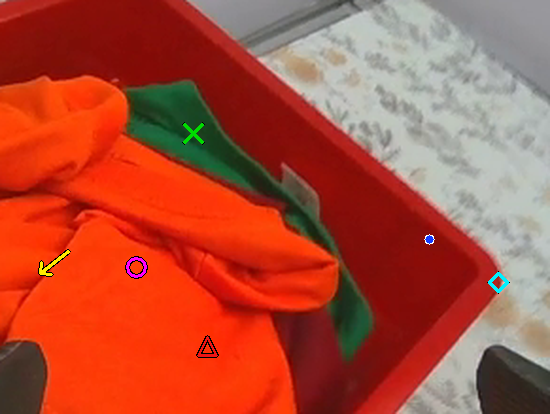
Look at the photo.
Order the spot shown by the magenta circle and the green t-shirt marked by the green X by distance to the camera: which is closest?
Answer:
the spot shown by the magenta circle
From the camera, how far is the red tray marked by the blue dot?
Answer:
approximately 39.5 centimeters
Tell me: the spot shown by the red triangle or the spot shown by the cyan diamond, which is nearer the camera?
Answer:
the spot shown by the red triangle
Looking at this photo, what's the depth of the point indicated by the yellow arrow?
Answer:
approximately 25.7 centimeters
